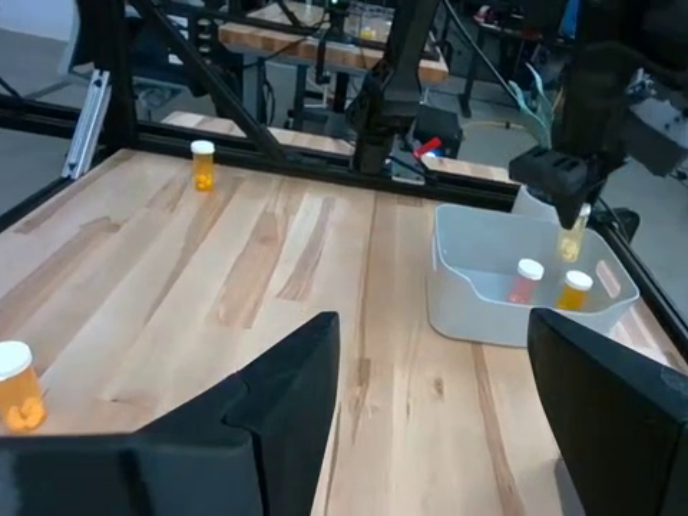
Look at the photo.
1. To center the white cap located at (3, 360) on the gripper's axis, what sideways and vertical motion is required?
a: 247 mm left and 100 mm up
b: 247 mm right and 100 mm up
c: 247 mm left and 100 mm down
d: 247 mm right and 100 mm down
c: 247 mm left and 100 mm down
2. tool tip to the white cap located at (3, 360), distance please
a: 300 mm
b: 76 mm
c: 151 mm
a: 300 mm
